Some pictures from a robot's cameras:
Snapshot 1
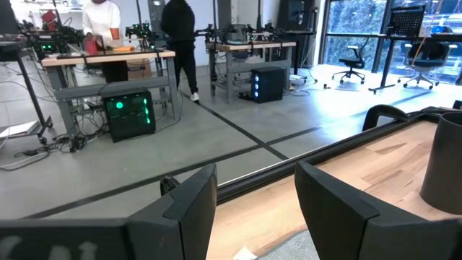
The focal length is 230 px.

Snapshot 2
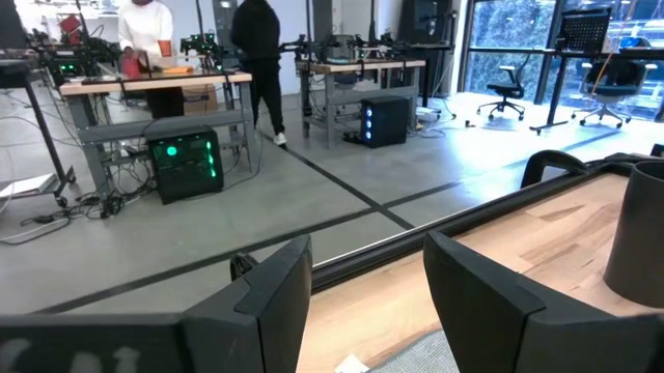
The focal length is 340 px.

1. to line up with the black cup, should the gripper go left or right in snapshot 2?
Right.
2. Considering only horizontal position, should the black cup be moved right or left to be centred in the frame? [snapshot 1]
Left.
